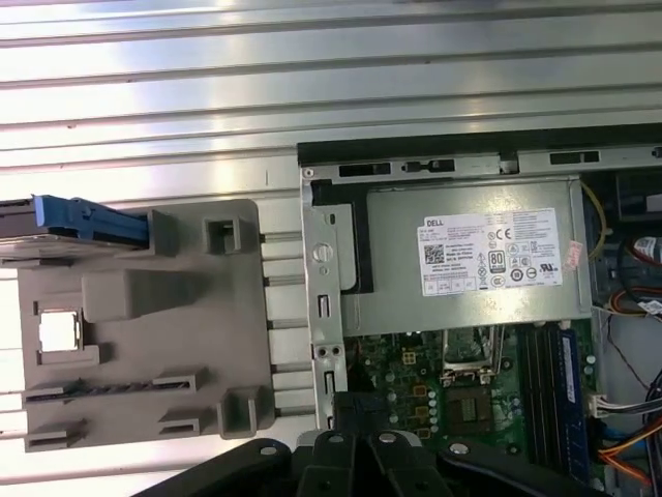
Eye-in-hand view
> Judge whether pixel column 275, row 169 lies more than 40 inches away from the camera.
No.
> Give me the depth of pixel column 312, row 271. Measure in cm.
It's 20.5 centimetres away.
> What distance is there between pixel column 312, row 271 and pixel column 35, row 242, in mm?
Looks like 169 millimetres.
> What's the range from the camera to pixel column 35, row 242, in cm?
About 23.9 centimetres from the camera.
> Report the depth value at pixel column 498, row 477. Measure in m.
I'd say 0.101 metres.
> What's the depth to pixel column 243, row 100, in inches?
The depth is 15.0 inches.
